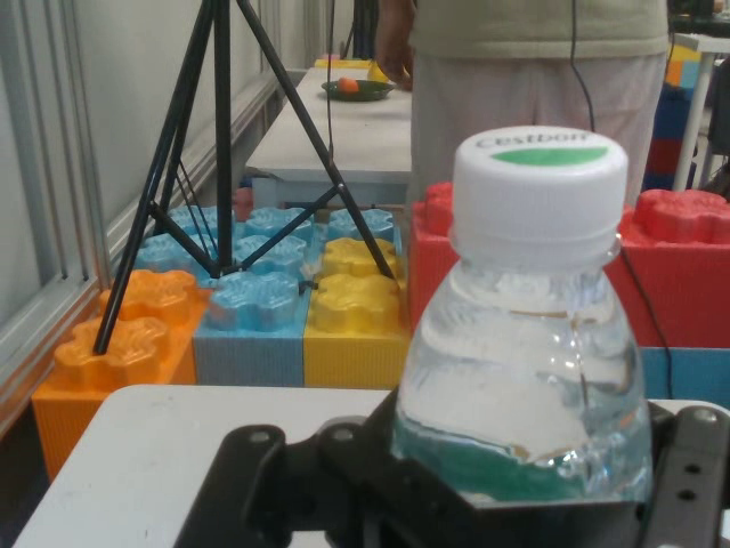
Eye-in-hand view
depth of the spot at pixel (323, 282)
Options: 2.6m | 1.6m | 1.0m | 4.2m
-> 1.0m
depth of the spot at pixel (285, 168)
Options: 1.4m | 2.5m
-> 1.4m
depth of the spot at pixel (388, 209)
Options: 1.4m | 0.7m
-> 1.4m
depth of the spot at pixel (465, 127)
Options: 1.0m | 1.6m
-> 1.0m
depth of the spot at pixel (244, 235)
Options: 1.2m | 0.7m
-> 1.2m
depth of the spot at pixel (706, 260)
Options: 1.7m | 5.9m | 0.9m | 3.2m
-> 0.9m
